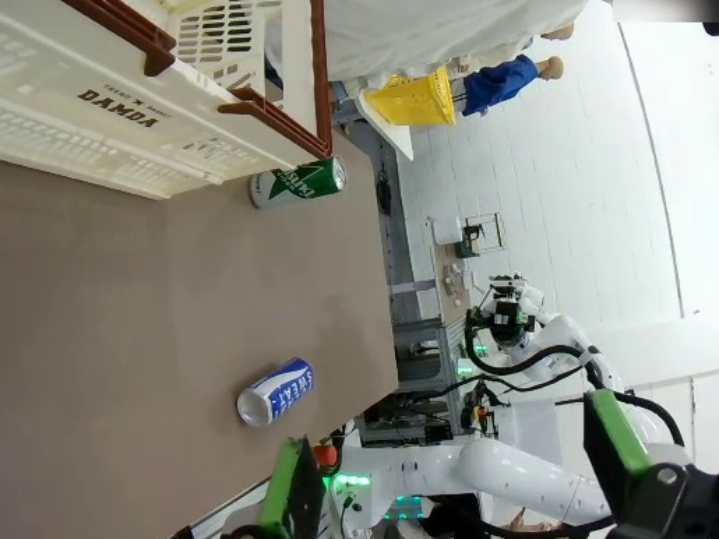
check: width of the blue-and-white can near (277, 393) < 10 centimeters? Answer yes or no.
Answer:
Yes
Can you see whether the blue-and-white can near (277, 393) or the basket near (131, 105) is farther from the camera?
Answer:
The blue-and-white can
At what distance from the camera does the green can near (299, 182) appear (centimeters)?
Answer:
66.6 centimeters
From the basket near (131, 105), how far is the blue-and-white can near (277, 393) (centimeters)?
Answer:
42.2 centimeters
